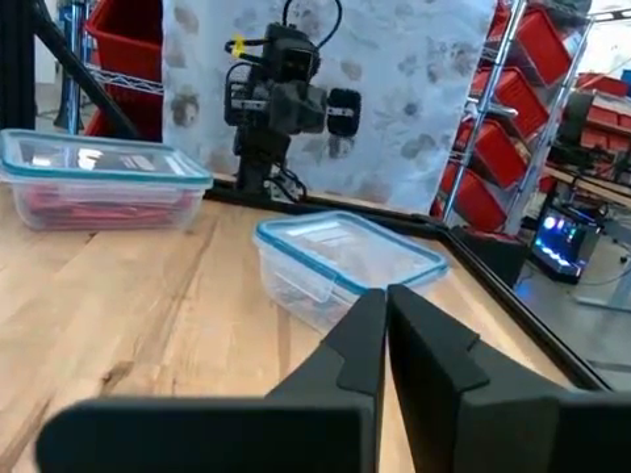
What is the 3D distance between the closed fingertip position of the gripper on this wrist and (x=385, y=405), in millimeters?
274

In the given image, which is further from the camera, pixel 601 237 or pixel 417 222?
pixel 601 237

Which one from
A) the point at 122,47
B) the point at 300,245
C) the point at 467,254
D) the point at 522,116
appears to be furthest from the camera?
the point at 522,116

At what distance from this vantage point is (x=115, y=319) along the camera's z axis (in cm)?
38.5

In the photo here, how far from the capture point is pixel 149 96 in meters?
1.274

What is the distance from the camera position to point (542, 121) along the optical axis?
2.813 m

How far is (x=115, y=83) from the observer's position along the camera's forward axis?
4.009ft

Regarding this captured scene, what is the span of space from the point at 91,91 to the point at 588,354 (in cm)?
260.1

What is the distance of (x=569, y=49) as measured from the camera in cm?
263.8

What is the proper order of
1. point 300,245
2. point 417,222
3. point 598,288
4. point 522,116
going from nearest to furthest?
point 300,245, point 417,222, point 522,116, point 598,288

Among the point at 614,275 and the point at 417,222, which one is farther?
the point at 614,275

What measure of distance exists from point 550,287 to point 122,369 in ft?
11.150

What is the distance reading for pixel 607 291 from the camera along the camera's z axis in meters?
3.225

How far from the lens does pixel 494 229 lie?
9.791ft

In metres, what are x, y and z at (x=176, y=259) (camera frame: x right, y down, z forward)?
(-0.162, 0.027, 0.514)

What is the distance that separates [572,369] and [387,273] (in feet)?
0.780

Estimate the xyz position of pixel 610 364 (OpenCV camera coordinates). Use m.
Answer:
(1.610, 0.700, 2.205)

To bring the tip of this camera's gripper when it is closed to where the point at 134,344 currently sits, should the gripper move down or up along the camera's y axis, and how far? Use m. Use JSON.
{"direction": "down", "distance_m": 0.070}

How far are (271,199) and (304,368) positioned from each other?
0.701 metres

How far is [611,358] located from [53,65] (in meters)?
2.777

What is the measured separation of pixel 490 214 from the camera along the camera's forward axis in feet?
9.667

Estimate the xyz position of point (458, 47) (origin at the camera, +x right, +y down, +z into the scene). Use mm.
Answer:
(422, -558, 1230)

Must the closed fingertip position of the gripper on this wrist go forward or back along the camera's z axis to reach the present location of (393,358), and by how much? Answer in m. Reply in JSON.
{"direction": "back", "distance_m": 0.020}

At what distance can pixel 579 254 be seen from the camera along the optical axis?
3300mm

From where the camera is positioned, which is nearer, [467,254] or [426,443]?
[426,443]

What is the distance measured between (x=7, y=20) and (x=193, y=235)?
403mm

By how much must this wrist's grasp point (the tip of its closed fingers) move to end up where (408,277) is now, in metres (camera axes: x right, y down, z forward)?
(0.073, 0.022, 0.307)
